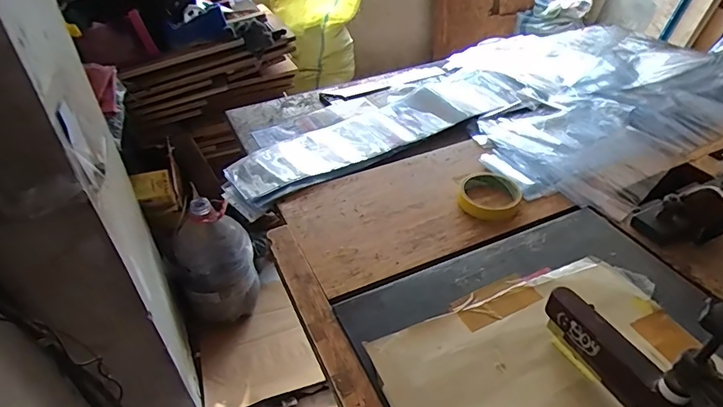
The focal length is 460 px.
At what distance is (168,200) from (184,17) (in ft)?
1.901

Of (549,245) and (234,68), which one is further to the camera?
(234,68)

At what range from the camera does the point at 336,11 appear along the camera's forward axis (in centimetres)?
210.2

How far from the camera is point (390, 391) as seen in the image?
44.9 centimetres

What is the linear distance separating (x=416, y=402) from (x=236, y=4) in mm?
1605

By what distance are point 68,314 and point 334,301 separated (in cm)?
63.8

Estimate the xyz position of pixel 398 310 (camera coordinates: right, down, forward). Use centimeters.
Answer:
(4.1, 12.1, 52.2)

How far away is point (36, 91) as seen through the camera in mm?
674

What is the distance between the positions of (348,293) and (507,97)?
0.587 m

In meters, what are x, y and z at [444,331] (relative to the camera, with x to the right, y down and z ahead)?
(0.090, 0.138, 0.499)

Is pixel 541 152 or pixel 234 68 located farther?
pixel 234 68

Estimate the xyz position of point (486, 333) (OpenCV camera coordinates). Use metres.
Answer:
(0.135, 0.140, 0.497)

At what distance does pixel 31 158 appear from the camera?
0.691 m

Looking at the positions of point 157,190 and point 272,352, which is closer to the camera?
point 157,190

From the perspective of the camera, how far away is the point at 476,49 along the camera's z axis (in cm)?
111.8

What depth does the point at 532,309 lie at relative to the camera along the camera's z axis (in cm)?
51.9

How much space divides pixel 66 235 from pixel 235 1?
1221mm

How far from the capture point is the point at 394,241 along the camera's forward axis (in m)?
0.619

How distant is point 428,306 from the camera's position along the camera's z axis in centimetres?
52.3

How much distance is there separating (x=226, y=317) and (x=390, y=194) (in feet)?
3.203

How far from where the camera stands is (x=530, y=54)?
1173mm

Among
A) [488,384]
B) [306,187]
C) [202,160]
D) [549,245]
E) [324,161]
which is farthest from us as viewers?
[202,160]

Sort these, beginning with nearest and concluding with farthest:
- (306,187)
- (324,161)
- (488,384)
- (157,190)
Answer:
(488,384), (306,187), (324,161), (157,190)
